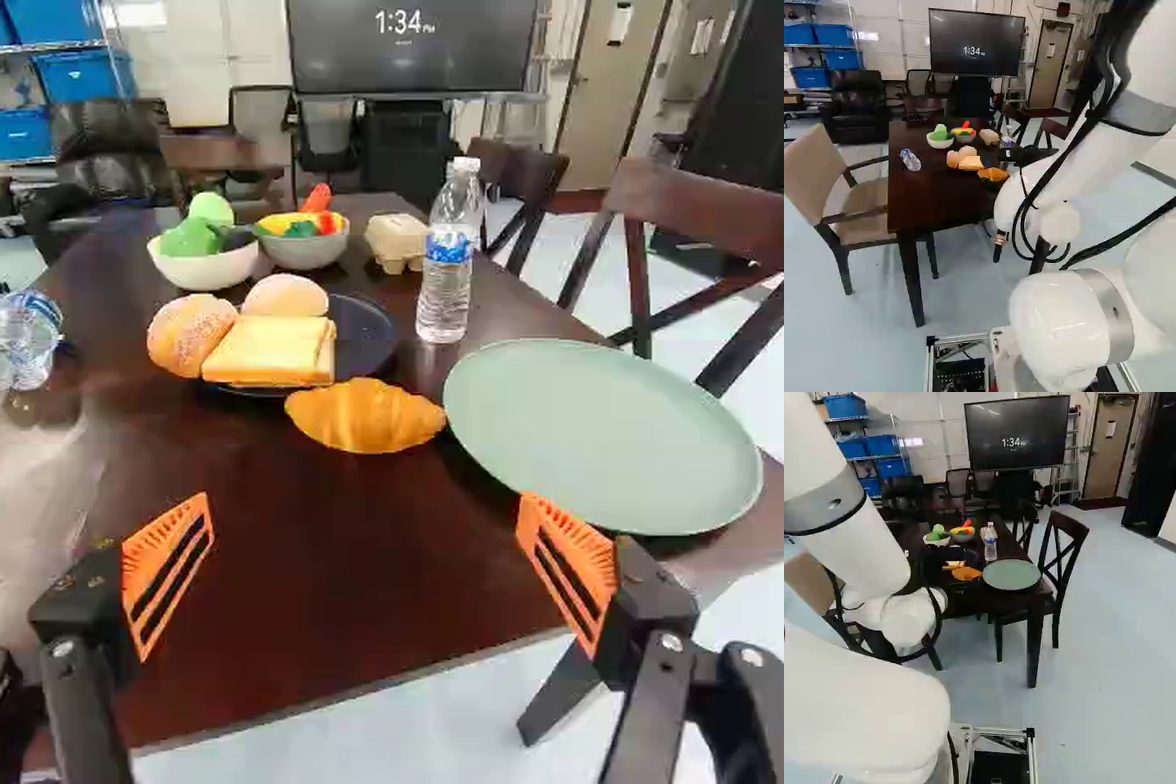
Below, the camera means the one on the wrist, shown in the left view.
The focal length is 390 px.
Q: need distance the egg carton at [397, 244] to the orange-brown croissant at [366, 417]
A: 410 mm.
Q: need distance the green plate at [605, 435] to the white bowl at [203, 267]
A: 539 mm.
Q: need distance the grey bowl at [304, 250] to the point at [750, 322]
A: 639 mm.
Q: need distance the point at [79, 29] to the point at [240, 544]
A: 3266 mm.
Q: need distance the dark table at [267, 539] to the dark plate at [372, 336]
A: 290 mm.
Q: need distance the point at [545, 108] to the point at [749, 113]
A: 2378 mm.
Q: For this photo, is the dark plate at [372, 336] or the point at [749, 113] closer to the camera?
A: The dark plate at [372, 336].
